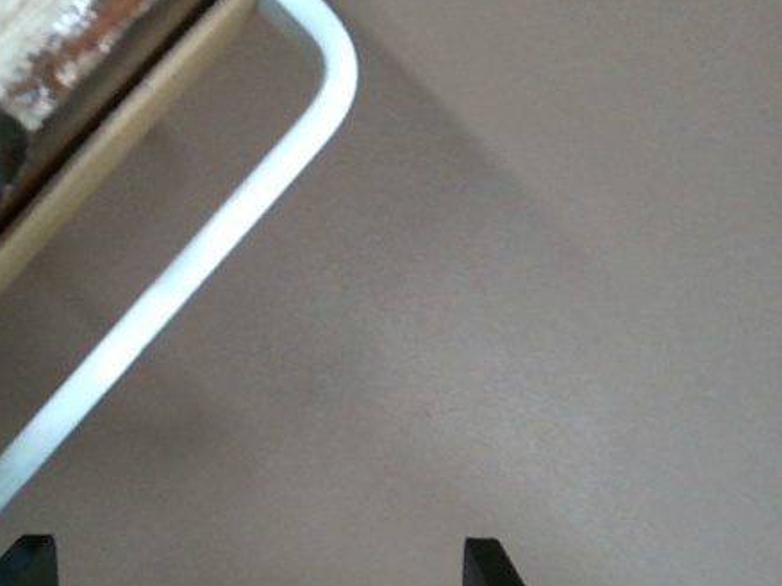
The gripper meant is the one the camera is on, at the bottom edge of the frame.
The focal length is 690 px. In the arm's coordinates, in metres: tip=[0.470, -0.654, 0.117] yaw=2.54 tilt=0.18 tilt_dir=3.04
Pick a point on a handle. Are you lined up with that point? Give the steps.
Handle: at (175, 306)
Spot straight below the gripper: (232, 460)
Offset right in the image ≈ -0.018 m
Offset up in the image ≈ 0.064 m
Image right, in the arm's axes = (cos(yaw), sin(yaw)) = (cos(2.54), sin(2.54)) = (-0.824, 0.566)
Image up, in the arm's axes = (-sin(yaw), cos(yaw)) = (-0.566, -0.824)
Move = offset right · image right + offset up · image up = -0.018 · (-0.824, 0.566) + 0.064 · (-0.566, -0.824) = (-0.021, -0.063) m
Goal = tip + move = (0.470, -0.654) + (-0.021, -0.063) = (0.449, -0.717) m
Length of the move = √((-0.021)² + (-0.063)²) = 0.066 m
Lined up (within 0.02 m)? 0.066 ≥ 0.02, so no
